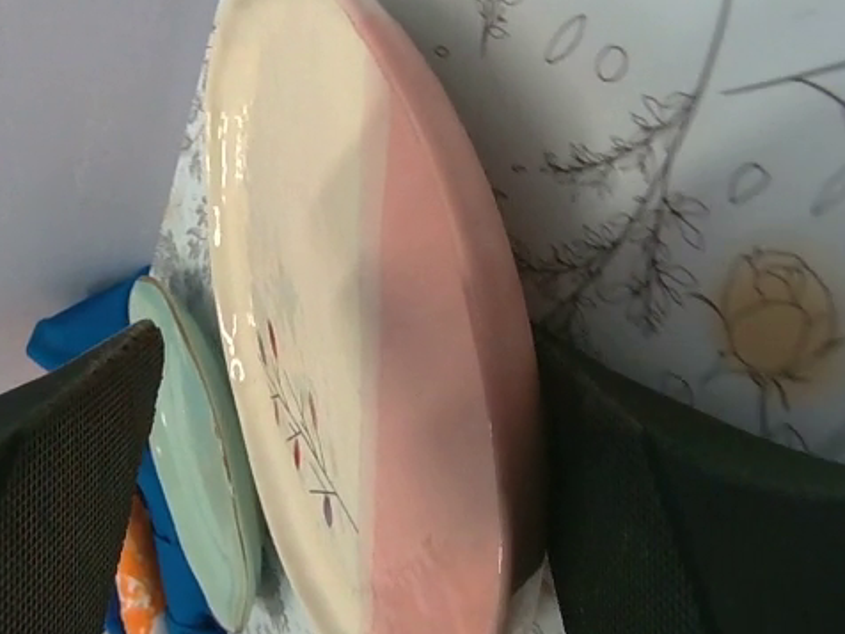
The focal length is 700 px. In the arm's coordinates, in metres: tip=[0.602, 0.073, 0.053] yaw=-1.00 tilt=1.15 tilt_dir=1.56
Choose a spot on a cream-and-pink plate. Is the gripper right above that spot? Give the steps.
Cream-and-pink plate: pixel (373, 325)
Going straight down, the gripper lands at: (418, 315)
Error right in the picture: about -0.023 m
Error up in the picture: about -0.013 m
Picture right, in the arm's axes = (cos(yaw), sin(yaw)) = (cos(-1.00), sin(-1.00)) = (0.540, -0.841)
Picture up, in the arm's axes = (-sin(yaw), cos(yaw)) = (0.841, 0.540)
Move = error right * picture right + error up * picture up = -0.023 * (0.540, -0.841) + (-0.013) * (0.841, 0.540) = (-0.023, 0.012) m
Target = tip + move = (0.602, 0.073) + (-0.023, 0.012) = (0.579, 0.085) m
Length of the move = sqrt((-0.023)^2 + 0.012^2) = 0.026 m
Lined up (within 0.02 m)? 0.026 >= 0.02, so no
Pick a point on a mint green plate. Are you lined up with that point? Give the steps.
Mint green plate: pixel (196, 434)
Going straight down, the gripper lands at: (418, 315)
Error right in the picture: about -0.228 m
Error up in the picture: about -0.175 m
Picture right, in the arm's axes = (cos(yaw), sin(yaw)) = (cos(-1.00), sin(-1.00)) = (0.540, -0.841)
Picture up, in the arm's axes = (-sin(yaw), cos(yaw)) = (0.841, 0.540)
Move = error right * picture right + error up * picture up = -0.228 * (0.540, -0.841) + (-0.175) * (0.841, 0.540) = (-0.270, 0.097) m
Target = tip + move = (0.602, 0.073) + (-0.270, 0.097) = (0.332, 0.170) m
Length of the move = sqrt((-0.270)^2 + 0.097^2) = 0.287 m
Lined up (within 0.02 m)? 0.287 >= 0.02, so no
